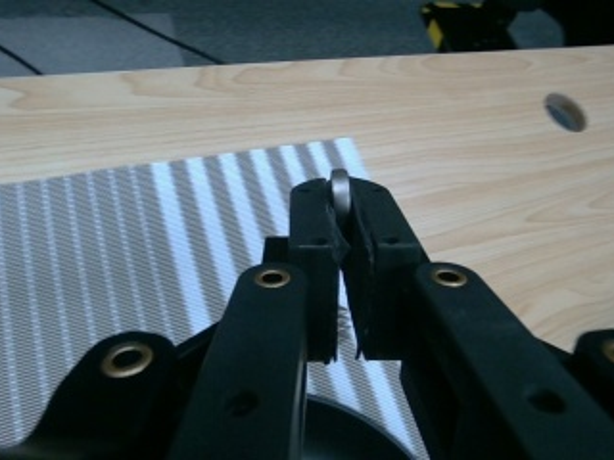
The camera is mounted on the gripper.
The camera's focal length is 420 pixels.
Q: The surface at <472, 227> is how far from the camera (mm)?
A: 326 millimetres
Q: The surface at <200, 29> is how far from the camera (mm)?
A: 1246 millimetres
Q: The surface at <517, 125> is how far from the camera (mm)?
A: 392 millimetres
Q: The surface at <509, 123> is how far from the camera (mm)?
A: 390 millimetres
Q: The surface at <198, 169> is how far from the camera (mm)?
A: 287 millimetres
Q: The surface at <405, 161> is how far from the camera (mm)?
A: 336 millimetres
